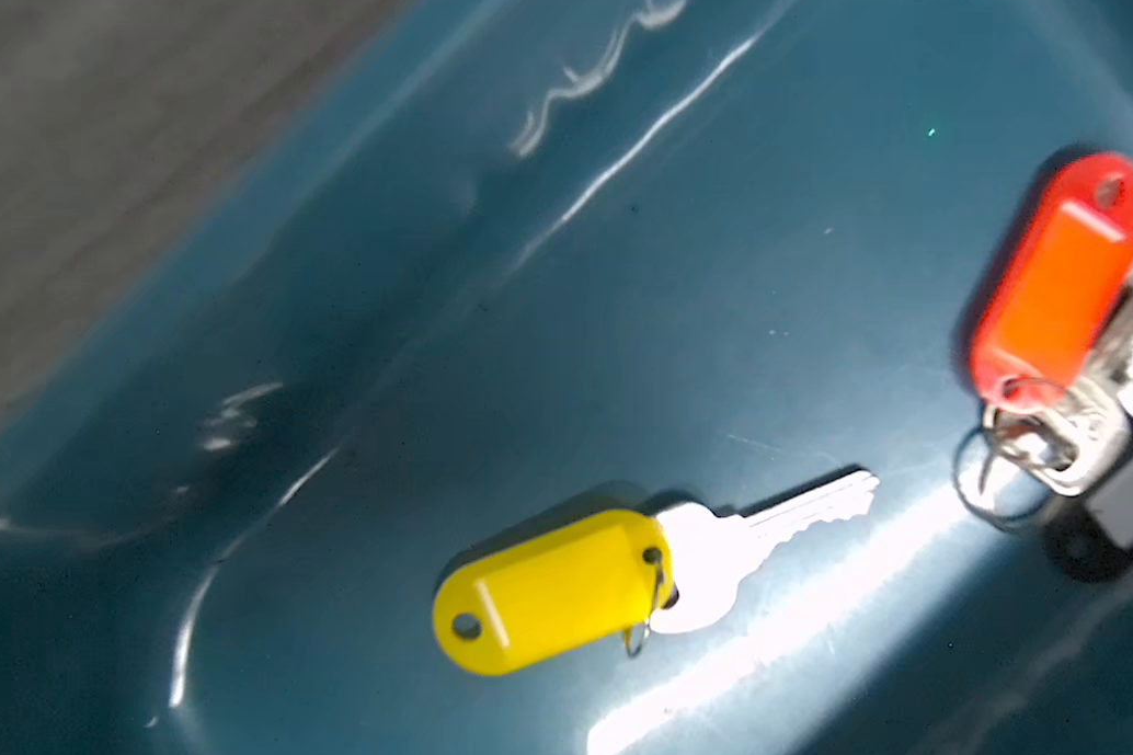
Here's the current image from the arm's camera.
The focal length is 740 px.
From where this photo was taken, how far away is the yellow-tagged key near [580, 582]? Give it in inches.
5.5 inches
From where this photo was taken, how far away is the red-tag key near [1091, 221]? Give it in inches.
5.4 inches
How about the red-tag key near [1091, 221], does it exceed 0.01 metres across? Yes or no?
Yes
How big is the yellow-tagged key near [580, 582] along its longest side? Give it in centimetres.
4.7 centimetres
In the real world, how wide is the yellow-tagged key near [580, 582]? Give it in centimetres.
2.1 centimetres
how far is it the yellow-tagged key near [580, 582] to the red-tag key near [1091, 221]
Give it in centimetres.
11.4 centimetres
